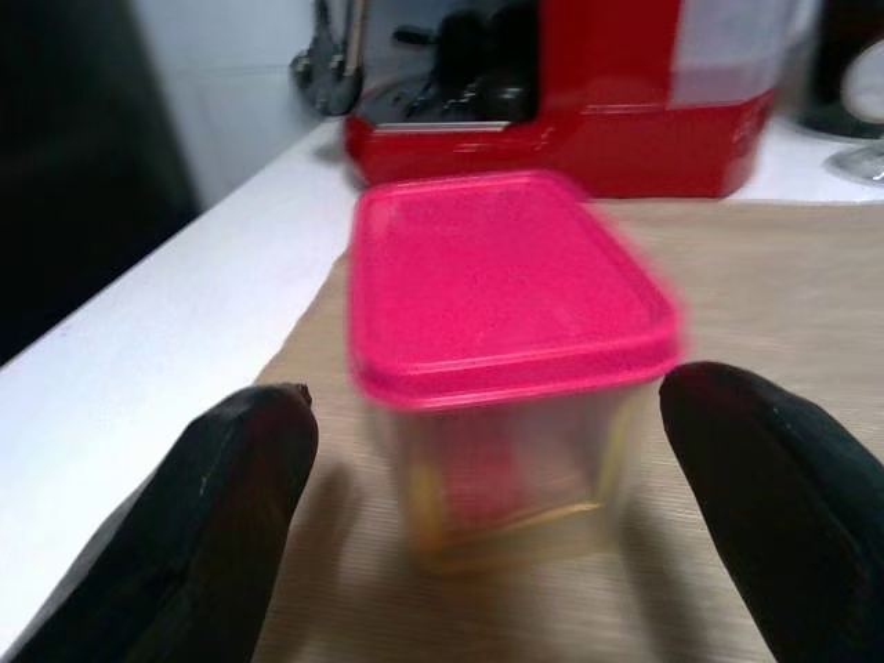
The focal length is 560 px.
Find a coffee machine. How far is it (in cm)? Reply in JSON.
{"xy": [642, 97], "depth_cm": 29.4}
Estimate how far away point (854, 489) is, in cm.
6.2
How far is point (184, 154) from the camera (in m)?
0.563
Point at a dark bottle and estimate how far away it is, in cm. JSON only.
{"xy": [843, 104], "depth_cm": 38.1}
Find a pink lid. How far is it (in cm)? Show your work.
Location: (495, 293)
Opposite edges: (349, 302), (646, 274)
Span in pixels = sqrt((646 - 349)^2 + (302 - 274)^2) = 298 px
Actual span ≈ 6.7 cm
Distance = focal length * actual span / span in pixels = 560 * 6.7 / 298 = 12.6 cm
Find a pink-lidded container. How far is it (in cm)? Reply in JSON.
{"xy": [514, 334], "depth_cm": 11.0}
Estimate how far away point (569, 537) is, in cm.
14.3
